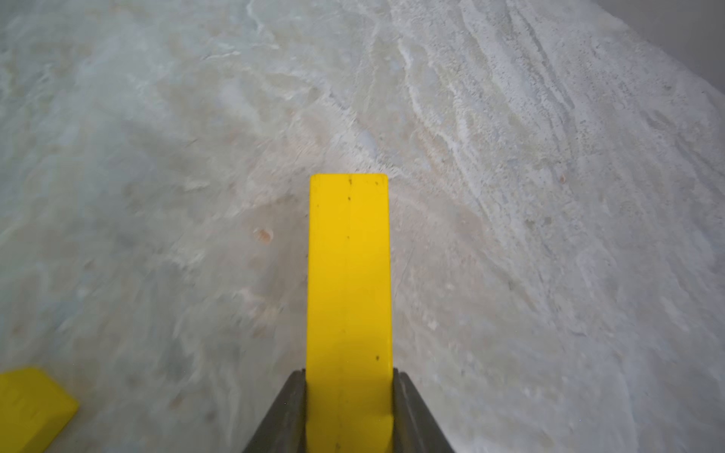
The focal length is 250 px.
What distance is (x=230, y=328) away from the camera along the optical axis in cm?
11.9

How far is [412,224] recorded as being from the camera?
143 mm

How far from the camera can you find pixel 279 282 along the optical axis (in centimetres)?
12.7

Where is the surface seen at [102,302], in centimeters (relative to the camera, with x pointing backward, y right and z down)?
(-11.6, -11.5, 2.8)

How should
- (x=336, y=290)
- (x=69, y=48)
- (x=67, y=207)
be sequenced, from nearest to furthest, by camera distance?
(x=336, y=290) < (x=67, y=207) < (x=69, y=48)

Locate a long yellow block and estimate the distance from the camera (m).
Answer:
[349, 274], 0.099 m

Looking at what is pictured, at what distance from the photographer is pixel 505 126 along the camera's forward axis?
16.7 centimetres

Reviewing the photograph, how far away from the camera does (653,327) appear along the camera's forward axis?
0.143 m

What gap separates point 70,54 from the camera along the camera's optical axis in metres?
0.146

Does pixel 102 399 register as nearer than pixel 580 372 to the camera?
Yes

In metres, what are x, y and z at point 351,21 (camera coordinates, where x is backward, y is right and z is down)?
(-0.175, -0.001, -0.140)

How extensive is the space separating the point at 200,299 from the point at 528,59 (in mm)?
260

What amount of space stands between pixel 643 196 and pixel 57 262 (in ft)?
1.098

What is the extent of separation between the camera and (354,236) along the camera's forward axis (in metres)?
0.101

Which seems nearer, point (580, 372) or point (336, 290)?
point (336, 290)

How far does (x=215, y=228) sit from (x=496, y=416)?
16.4 centimetres

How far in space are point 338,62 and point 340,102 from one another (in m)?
0.029

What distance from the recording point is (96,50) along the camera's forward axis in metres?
0.148
